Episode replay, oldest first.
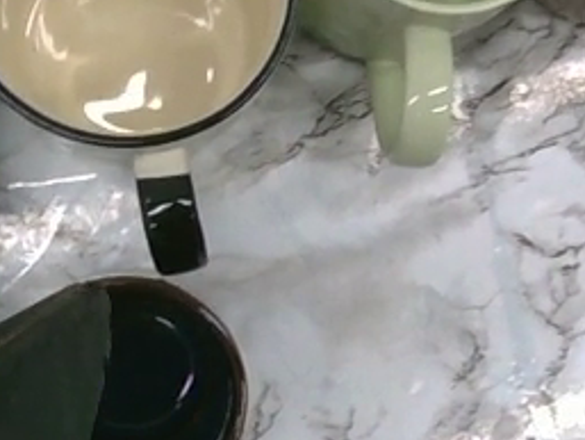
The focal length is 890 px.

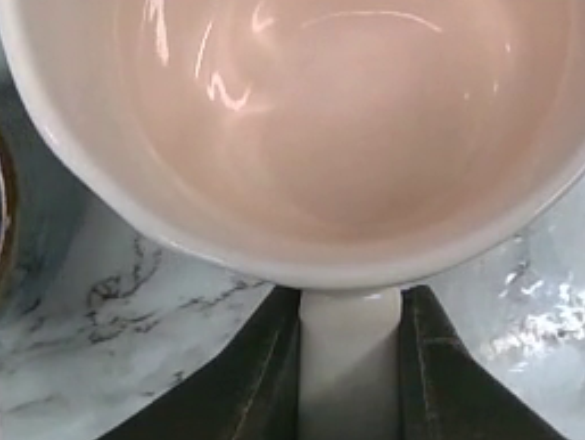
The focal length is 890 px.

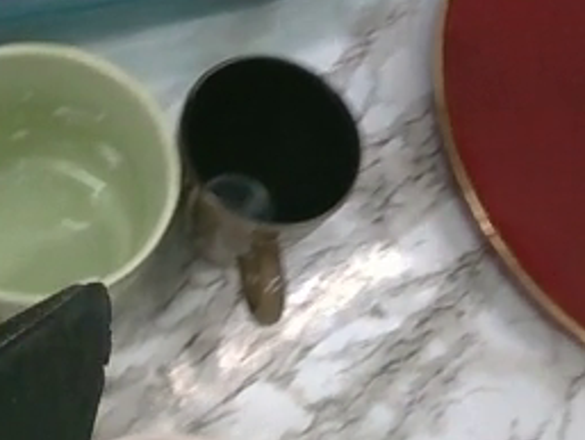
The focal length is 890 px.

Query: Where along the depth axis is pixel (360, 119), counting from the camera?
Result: Approx. 42.9 cm.
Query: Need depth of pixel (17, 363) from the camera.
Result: Approx. 12.0 cm.
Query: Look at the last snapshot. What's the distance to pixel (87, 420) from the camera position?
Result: Approx. 14.6 cm.
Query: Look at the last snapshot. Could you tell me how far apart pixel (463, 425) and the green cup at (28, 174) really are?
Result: Approx. 21.3 cm.
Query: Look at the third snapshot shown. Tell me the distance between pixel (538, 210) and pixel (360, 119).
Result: Approx. 9.9 cm.
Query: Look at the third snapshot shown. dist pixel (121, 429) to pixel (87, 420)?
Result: Approx. 22.0 cm.
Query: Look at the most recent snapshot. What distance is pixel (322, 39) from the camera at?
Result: Approx. 43.8 cm.
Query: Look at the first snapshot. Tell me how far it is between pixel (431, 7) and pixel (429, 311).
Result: Approx. 12.7 cm.
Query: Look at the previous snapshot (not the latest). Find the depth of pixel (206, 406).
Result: Approx. 9.5 cm.
